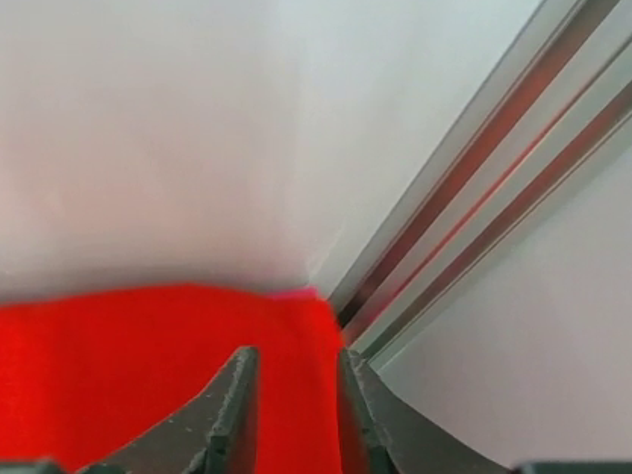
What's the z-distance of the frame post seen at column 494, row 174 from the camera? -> 18 centimetres
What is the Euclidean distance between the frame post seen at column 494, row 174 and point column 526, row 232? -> 2 centimetres
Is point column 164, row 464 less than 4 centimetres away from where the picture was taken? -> no
